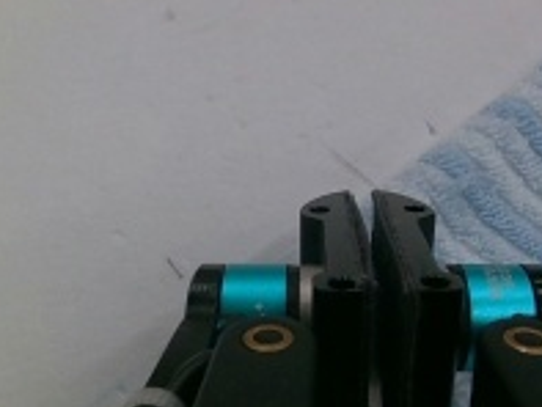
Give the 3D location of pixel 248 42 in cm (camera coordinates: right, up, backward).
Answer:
(-0.5, 4.0, -15.1)

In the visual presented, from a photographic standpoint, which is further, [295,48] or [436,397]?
[295,48]

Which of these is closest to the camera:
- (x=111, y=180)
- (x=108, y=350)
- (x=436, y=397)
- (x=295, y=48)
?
(x=436, y=397)

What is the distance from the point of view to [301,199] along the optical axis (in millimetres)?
126

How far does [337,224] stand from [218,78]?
0.221ft

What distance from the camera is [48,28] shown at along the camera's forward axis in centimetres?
15.2

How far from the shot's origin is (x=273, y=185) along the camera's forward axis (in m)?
0.128

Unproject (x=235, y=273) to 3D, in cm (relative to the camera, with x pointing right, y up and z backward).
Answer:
(-0.5, -1.0, -8.4)

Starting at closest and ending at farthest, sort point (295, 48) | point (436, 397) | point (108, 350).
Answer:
point (436, 397)
point (108, 350)
point (295, 48)

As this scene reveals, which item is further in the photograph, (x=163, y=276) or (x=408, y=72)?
(x=408, y=72)

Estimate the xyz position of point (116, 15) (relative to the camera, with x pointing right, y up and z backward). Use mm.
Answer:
(-39, 48, -156)

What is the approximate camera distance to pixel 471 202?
11.3 cm

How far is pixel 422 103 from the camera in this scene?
0.463 ft

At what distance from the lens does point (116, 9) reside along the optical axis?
0.157 m

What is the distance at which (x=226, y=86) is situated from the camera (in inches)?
5.63

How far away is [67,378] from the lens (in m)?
0.105

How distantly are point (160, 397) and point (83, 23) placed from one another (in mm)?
116

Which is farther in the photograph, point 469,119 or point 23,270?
point 469,119

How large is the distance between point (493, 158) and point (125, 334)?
87mm

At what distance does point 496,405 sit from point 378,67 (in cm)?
10.1

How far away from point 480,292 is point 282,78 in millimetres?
84

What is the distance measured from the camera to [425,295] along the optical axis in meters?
0.073
